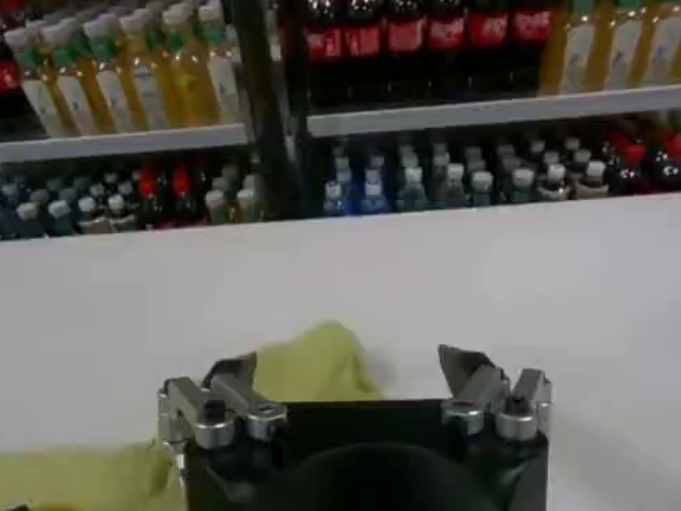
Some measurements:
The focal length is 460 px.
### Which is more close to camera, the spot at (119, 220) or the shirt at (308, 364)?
the shirt at (308, 364)

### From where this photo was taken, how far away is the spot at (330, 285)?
33.3 cm

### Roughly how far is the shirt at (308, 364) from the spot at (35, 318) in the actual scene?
21.5 cm

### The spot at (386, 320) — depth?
29.7 cm

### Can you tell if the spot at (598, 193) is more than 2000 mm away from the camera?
nope

